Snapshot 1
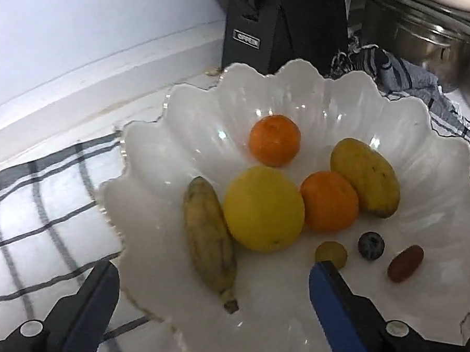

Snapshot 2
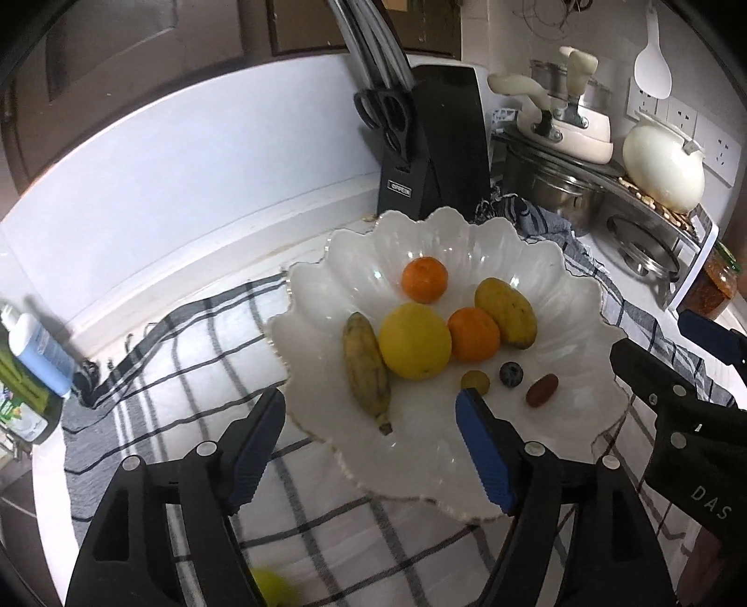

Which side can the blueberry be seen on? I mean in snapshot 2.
right
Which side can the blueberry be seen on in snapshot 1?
right
